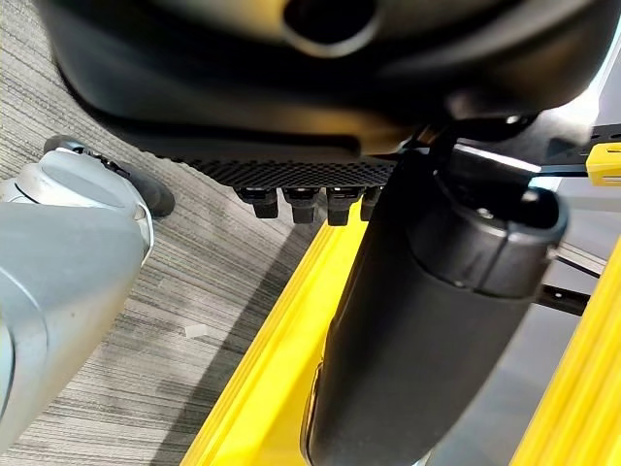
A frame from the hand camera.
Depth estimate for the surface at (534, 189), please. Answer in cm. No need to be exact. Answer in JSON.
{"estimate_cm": 5}
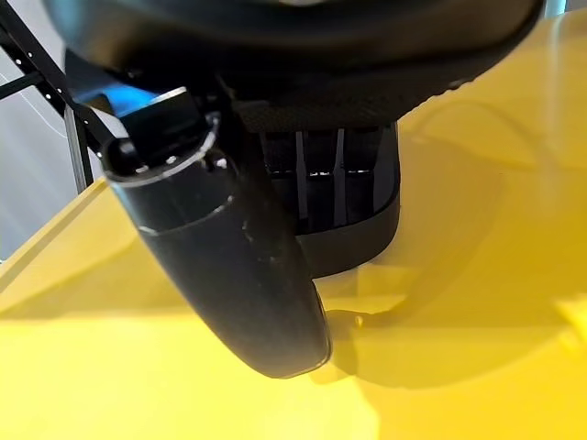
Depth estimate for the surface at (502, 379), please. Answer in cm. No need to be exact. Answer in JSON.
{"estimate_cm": 10}
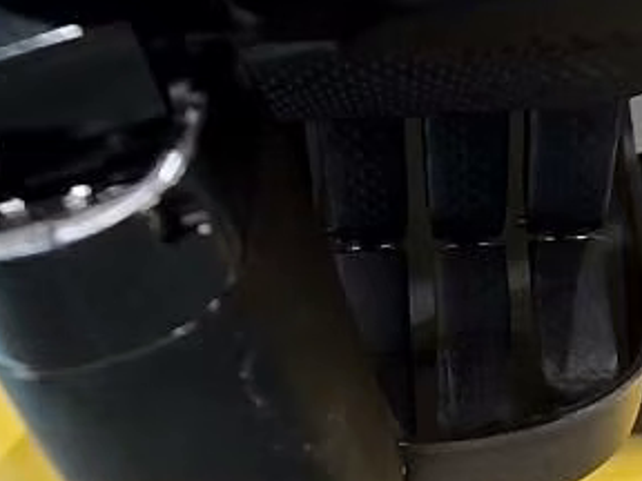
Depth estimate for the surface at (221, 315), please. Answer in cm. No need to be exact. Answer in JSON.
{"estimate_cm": 7}
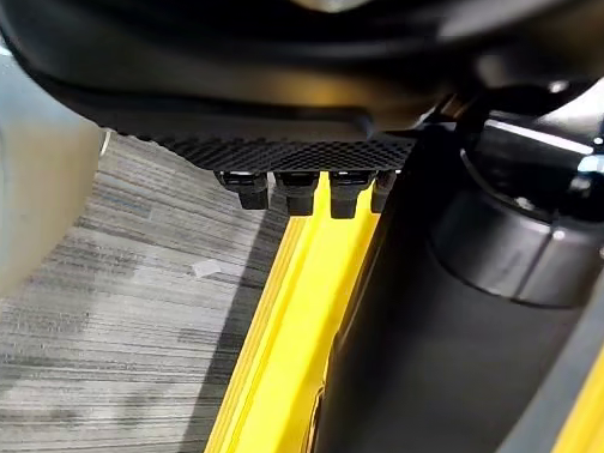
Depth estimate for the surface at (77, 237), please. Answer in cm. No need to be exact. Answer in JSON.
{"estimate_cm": 52}
